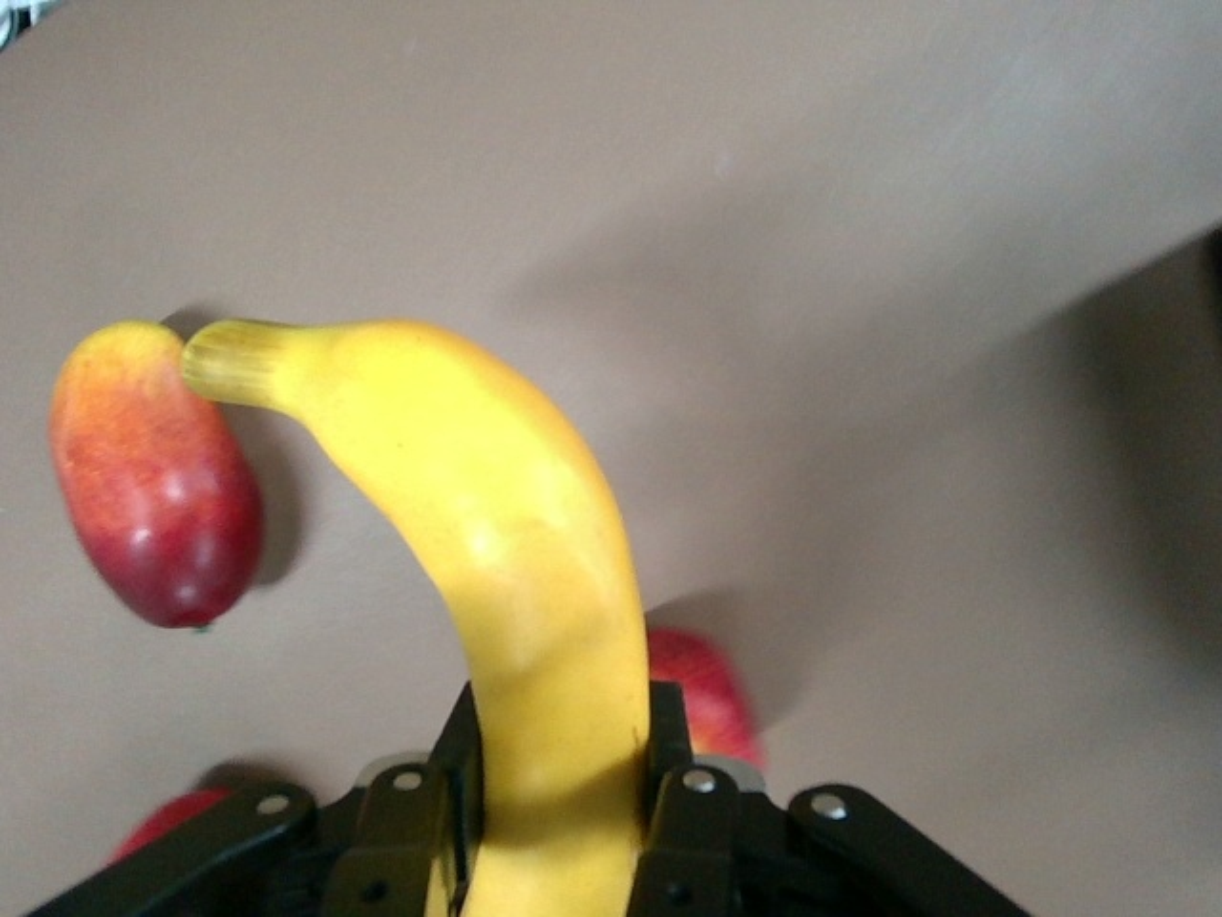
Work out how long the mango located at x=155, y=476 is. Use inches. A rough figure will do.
4 in
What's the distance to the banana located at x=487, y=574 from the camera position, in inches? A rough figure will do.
5 in
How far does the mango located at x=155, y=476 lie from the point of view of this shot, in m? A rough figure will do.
0.27 m
